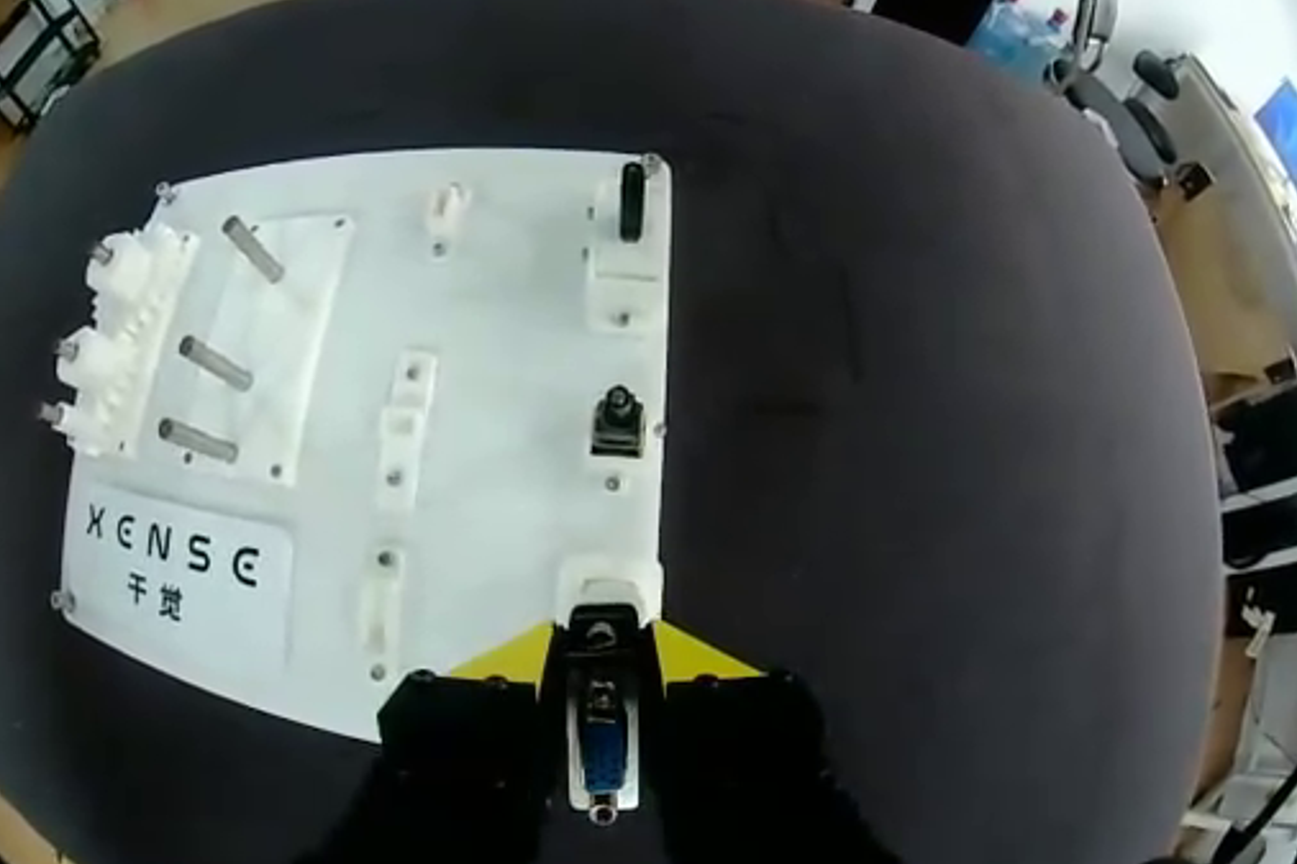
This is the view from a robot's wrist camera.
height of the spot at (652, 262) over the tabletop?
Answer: It's 1.1 in up.
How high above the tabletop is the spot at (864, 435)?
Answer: It's 0.0 in up.
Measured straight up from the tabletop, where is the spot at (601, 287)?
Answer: It's 0.9 in up.
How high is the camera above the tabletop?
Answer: It's 7.7 in up.
